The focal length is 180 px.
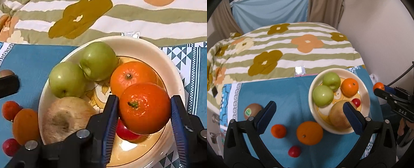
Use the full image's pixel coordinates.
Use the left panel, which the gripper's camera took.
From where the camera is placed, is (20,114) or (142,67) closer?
(142,67)

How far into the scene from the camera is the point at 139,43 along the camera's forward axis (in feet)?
0.77

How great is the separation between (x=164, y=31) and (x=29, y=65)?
398mm

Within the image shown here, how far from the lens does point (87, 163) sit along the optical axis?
0.07 m

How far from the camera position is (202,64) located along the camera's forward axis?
210mm

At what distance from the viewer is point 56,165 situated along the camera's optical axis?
0.07m

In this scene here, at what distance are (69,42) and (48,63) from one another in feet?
0.96

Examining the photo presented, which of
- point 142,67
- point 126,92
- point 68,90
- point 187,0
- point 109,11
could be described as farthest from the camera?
point 109,11

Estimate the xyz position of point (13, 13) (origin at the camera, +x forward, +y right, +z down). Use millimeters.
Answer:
(1008, -641, -436)

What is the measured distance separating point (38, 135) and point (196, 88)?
0.23 m

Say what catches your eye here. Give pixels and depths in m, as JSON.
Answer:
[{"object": "cream bowl", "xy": [171, 70], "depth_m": 0.195}, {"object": "tan pear", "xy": [64, 119], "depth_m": 0.184}, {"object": "tangerine", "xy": [144, 111], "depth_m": 0.105}]

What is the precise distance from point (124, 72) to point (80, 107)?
0.06 metres

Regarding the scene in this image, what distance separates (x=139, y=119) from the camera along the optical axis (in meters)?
0.10

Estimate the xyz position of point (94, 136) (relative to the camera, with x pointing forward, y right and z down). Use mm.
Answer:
(83, -5, 26)

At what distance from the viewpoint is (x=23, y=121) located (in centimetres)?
23.0

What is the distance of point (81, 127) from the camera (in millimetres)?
178

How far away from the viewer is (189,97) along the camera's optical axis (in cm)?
20.1

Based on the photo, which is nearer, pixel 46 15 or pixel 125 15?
pixel 125 15
